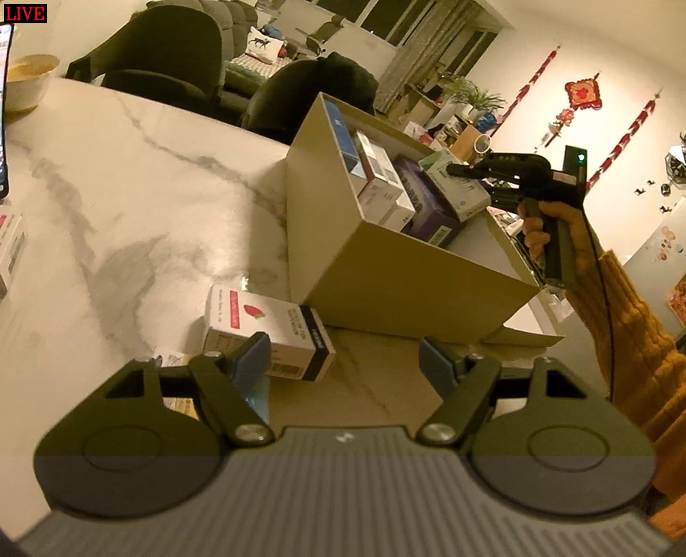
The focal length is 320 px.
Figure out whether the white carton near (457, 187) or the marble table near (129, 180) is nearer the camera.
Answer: I'd say the marble table.
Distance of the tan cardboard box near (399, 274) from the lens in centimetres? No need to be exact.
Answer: Roughly 23 centimeters.
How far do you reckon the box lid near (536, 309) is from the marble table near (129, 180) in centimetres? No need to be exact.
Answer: 65 centimeters
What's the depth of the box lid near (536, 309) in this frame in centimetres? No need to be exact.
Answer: Around 52 centimeters.
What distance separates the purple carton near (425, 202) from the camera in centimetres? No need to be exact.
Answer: It's about 38 centimeters away.
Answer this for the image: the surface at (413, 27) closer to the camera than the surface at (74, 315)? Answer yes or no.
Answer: no
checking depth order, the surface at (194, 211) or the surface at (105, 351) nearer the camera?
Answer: The surface at (105, 351) is closer.
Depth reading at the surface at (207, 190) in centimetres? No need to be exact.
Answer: Its depth is about 30 centimeters.
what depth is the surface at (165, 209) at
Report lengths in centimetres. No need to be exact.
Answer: About 26 centimeters.
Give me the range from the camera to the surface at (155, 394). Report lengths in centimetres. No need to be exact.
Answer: Maybe 7 centimeters.
